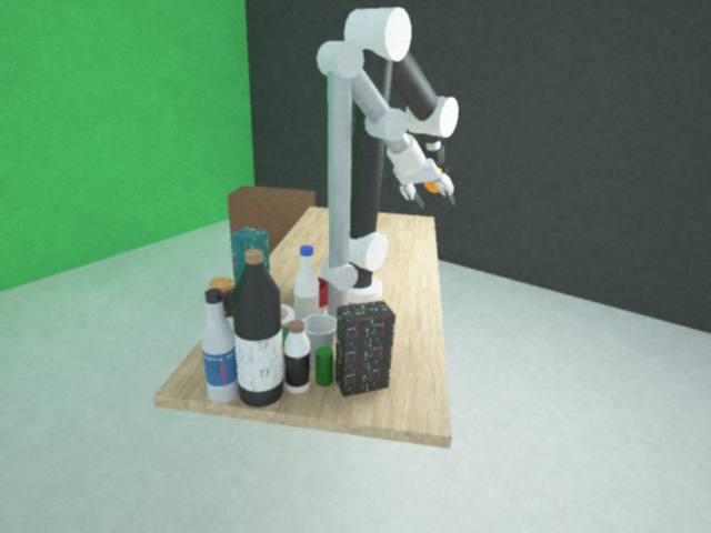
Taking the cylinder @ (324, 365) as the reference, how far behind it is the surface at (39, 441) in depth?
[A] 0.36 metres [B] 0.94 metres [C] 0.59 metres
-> [B]
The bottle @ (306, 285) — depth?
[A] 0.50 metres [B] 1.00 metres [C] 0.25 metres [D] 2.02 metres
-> [B]
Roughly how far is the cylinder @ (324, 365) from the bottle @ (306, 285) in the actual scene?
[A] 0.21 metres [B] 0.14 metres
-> [A]
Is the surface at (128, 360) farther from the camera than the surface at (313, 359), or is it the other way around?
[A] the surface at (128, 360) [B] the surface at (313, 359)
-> [A]
